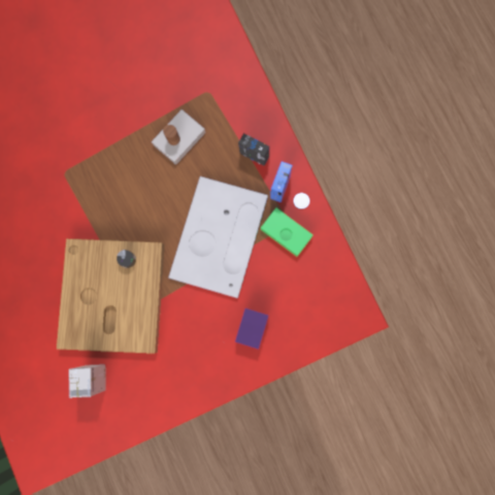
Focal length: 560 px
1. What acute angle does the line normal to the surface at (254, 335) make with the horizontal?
approx. 90°
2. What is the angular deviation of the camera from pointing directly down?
approx. 8°
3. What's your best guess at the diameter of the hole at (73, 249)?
approx. 15 mm
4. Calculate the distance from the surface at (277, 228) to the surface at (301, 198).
approx. 64 mm
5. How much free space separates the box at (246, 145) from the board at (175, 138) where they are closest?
approx. 64 mm
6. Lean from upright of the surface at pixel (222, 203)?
approx. 89°
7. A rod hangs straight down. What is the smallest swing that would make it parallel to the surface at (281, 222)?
approx. 89°
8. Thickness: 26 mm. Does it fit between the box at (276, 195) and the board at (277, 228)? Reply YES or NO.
NO
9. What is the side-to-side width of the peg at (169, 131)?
approx. 20 mm
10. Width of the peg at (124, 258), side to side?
approx. 25 mm
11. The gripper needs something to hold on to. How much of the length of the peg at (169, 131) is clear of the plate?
approx. 37 mm
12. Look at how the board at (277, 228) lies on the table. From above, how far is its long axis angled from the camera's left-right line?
approx. 38°
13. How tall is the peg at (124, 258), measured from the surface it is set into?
approx. 18 mm
